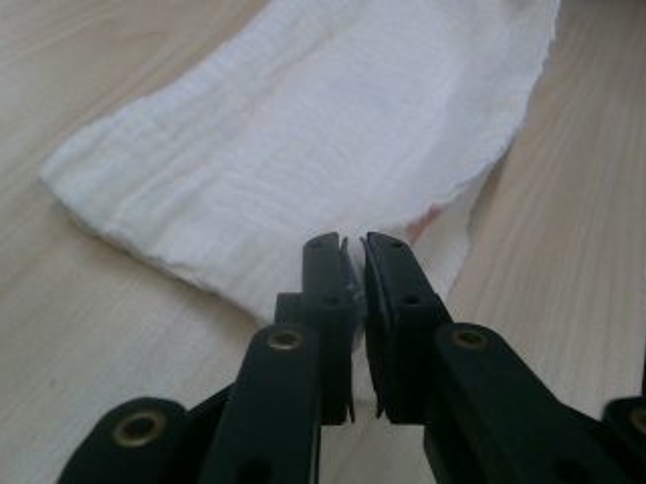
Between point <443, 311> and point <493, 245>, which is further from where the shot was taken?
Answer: Point <493, 245>, it's more distant.
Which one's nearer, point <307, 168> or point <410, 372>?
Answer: That's point <410, 372>.
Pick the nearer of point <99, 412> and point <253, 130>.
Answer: point <99, 412>
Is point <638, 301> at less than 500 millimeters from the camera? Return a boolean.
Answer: True
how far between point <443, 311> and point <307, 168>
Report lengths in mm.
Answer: roughly 101 millimeters
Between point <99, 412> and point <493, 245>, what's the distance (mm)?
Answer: Best guess: 153 millimeters.
